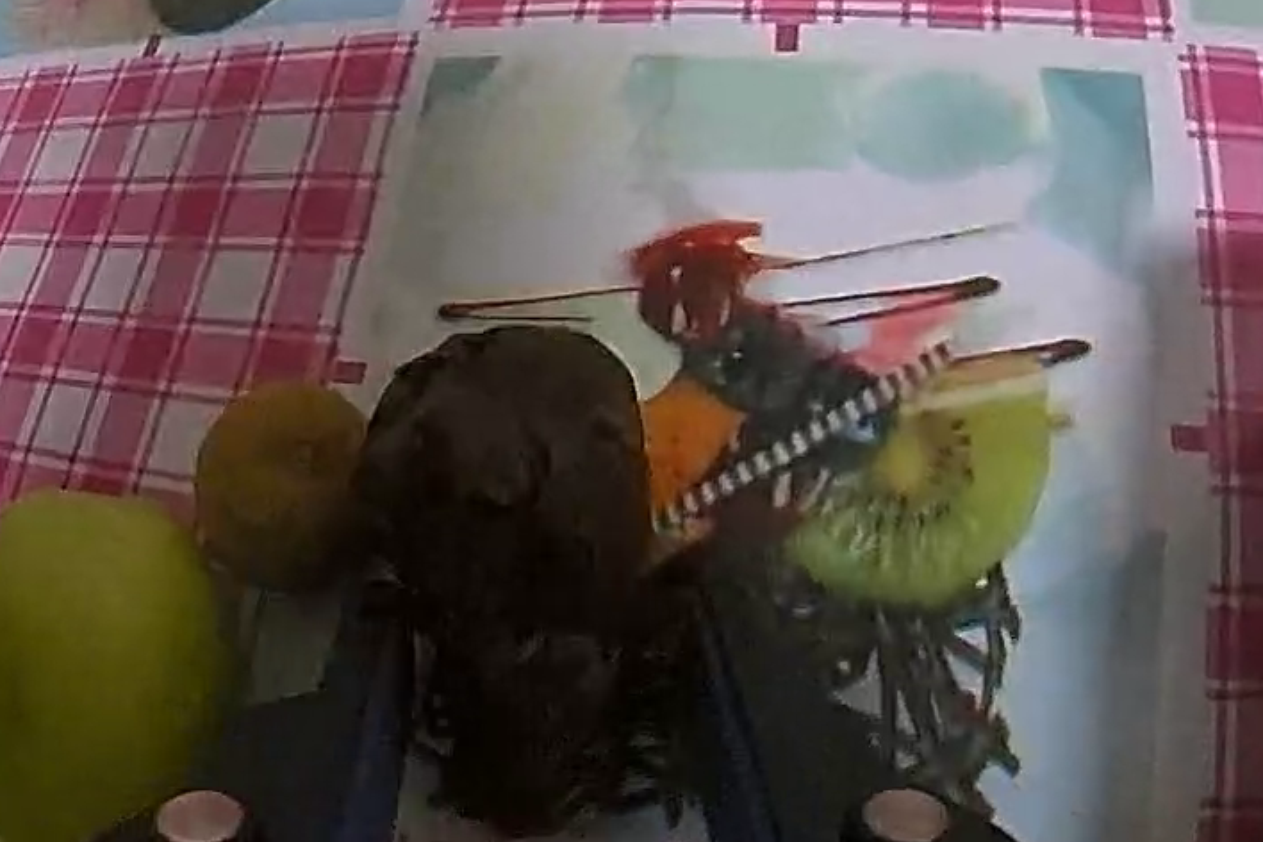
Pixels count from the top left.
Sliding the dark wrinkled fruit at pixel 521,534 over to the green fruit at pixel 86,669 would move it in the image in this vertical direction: down.
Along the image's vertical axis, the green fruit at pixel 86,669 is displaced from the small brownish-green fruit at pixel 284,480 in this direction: down.
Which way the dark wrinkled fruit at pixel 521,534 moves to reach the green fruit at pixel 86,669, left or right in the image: left.
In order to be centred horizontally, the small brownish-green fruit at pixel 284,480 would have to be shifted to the right.
